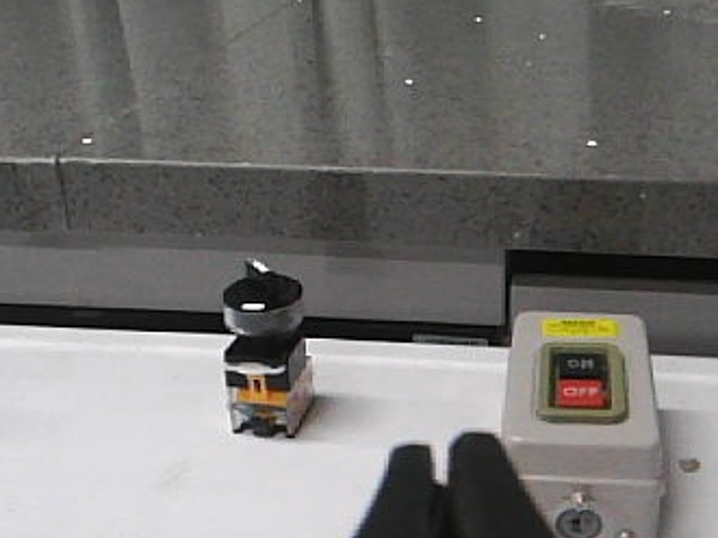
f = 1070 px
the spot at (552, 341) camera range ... 43.6 cm
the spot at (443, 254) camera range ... 53.2 cm
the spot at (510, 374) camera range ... 42.1 cm
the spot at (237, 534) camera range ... 41.9 cm
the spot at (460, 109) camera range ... 60.1 cm
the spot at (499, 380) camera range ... 51.2 cm
